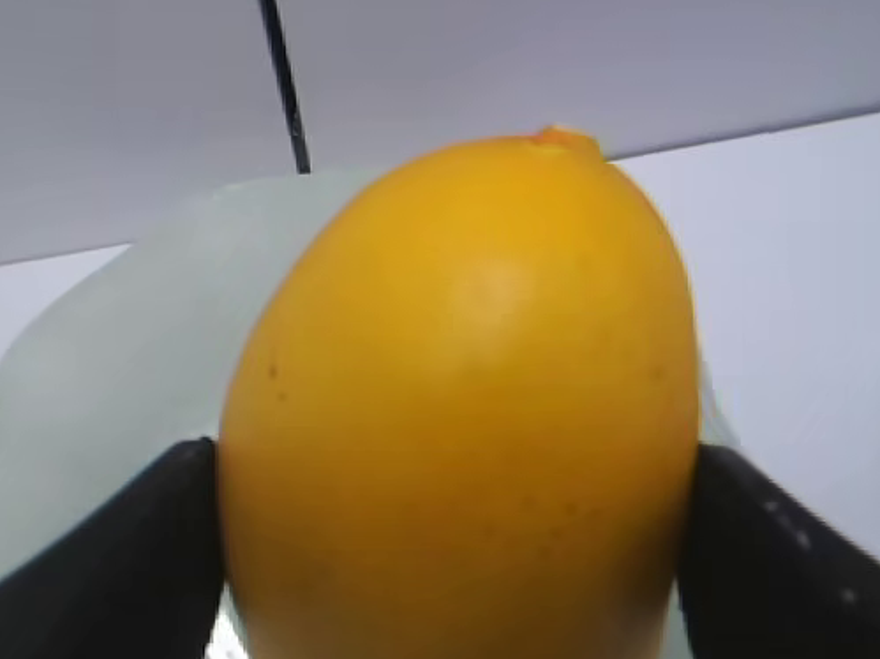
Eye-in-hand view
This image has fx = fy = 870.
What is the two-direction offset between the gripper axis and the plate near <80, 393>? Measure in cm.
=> The gripper should go 10.4 centimeters to the left and 4.6 centimeters down.
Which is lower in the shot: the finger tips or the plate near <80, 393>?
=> In the shot, the finger tips appear lower than the plate near <80, 393>.
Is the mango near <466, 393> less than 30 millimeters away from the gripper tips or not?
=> No
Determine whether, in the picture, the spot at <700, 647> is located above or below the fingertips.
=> In the picture, the spot at <700, 647> is below the fingertips.
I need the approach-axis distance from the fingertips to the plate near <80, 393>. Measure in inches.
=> 4.8 inches forward.
